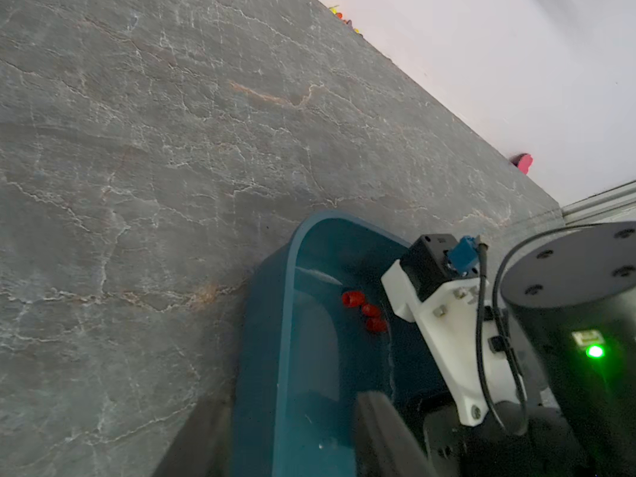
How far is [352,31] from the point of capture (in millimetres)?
487

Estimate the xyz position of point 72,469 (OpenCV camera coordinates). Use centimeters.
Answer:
(-11.3, 9.8, 18.7)

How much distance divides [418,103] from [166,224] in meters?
0.413

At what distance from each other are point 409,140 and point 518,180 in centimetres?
31.7

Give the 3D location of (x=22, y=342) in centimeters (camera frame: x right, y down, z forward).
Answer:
(-14.1, 4.6, 18.5)

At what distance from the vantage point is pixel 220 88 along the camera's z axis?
12.29 inches

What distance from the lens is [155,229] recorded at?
24.3 centimetres

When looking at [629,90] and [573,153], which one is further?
[573,153]

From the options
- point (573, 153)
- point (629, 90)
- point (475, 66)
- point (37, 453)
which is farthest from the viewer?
point (573, 153)

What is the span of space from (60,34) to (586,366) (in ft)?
1.030

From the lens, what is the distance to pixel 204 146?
285 millimetres

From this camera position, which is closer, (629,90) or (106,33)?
(106,33)

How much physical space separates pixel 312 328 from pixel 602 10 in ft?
1.752

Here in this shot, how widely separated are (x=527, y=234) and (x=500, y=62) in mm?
251

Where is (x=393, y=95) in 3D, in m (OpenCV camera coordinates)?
(0.095, -0.172, 0.504)

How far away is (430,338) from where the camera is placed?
0.770 ft

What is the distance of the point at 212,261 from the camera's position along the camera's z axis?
0.867 feet

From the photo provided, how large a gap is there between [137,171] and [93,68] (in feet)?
0.236

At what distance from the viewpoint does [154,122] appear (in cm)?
26.2

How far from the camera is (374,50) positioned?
508mm

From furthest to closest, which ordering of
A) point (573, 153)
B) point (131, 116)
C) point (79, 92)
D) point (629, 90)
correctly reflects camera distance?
point (573, 153) > point (629, 90) > point (131, 116) > point (79, 92)

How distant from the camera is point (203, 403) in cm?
9.1

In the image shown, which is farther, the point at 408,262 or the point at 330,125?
the point at 330,125
